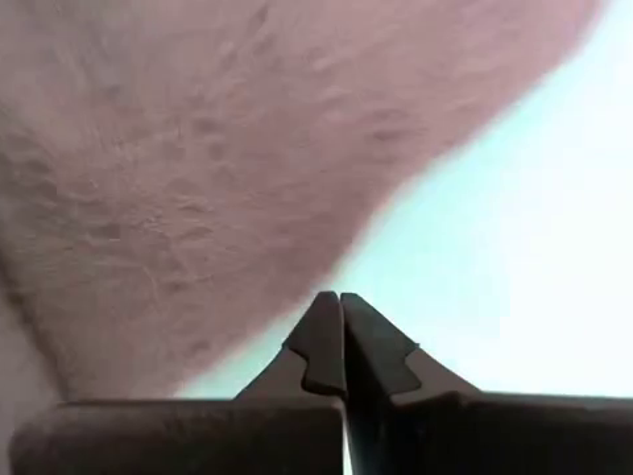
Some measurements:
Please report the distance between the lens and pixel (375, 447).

2.8 inches

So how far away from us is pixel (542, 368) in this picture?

5.9 inches

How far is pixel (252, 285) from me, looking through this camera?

4.9 inches

